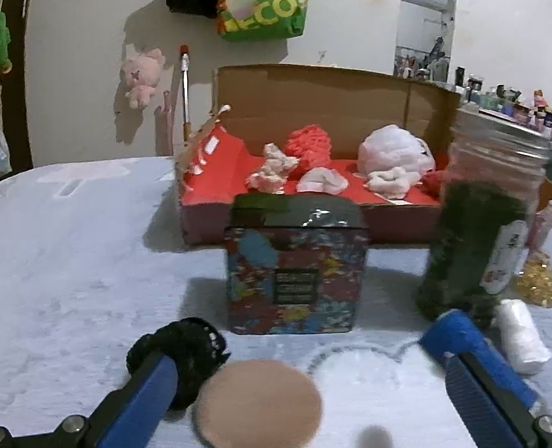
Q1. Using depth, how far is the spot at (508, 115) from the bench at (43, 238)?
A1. Just about 162.9 cm.

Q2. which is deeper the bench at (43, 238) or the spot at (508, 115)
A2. It would be the spot at (508, 115).

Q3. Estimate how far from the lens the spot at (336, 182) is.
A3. Roughly 33.6 cm from the viewpoint.

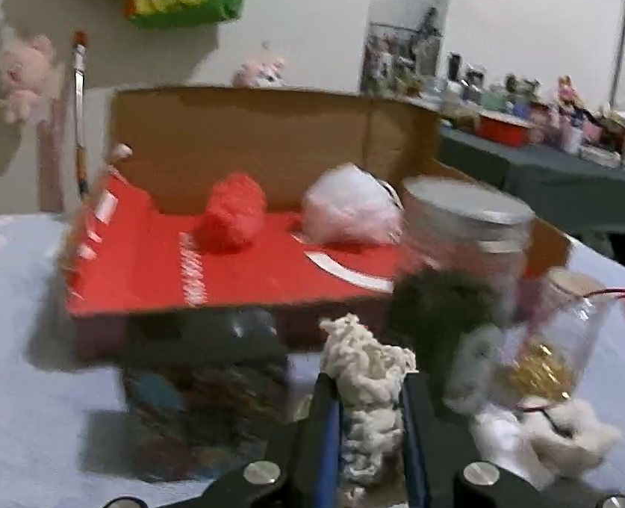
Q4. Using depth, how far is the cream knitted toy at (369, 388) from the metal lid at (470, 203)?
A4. Just about 10.0 cm.

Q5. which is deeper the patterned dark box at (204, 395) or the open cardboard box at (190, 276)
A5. It would be the open cardboard box.

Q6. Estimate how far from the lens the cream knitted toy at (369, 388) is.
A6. Roughly 10.2 cm from the viewpoint.

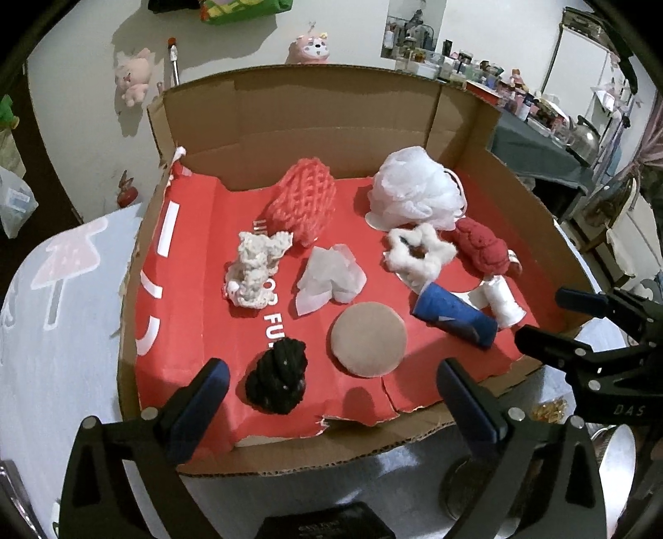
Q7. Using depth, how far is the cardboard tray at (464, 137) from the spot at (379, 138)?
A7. Just about 12.2 cm.

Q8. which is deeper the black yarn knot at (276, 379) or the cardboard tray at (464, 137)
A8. It would be the cardboard tray.

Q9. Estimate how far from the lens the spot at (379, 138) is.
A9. Roughly 24.4 cm from the viewpoint.

